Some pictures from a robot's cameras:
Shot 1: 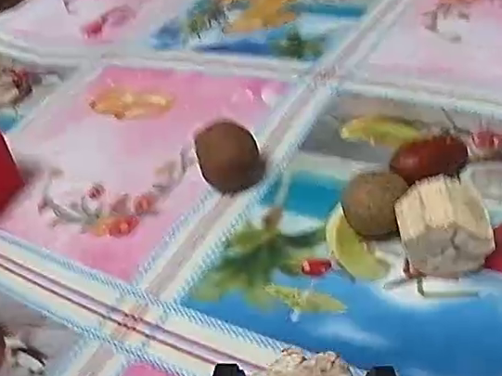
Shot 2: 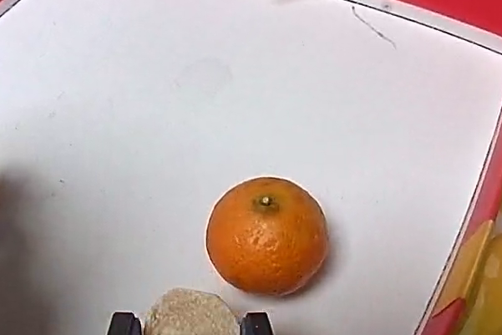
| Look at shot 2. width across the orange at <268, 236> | 0.032 meters |
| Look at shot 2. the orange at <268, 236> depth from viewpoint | 0.126 meters |
